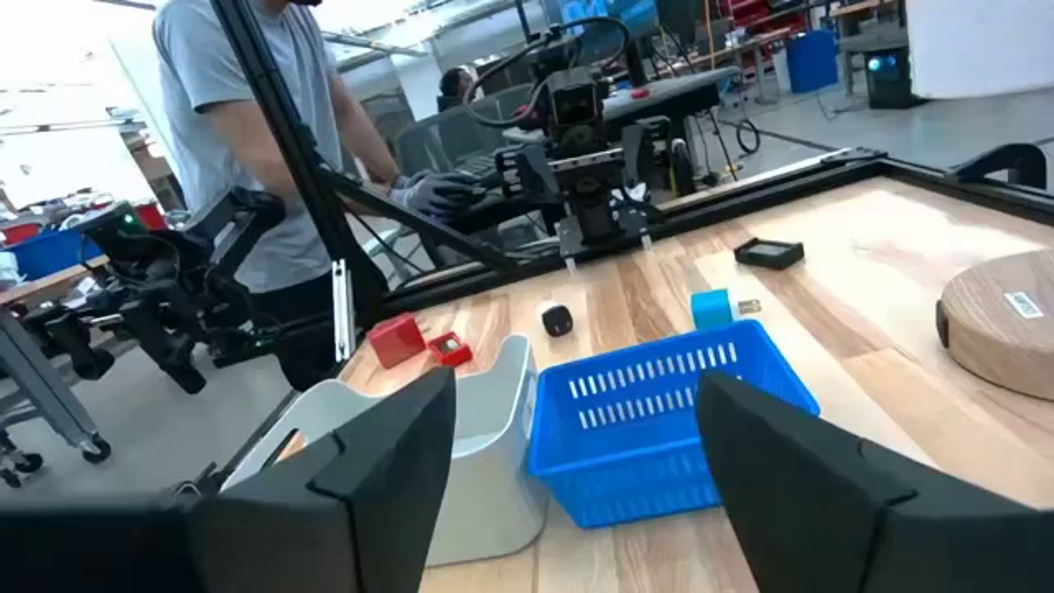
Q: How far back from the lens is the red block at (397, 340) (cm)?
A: It's about 63.3 centimetres away.
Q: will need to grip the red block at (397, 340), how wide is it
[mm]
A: Somewhere near 54 millimetres.
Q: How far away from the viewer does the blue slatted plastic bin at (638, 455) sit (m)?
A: I'd estimate 0.283 metres.
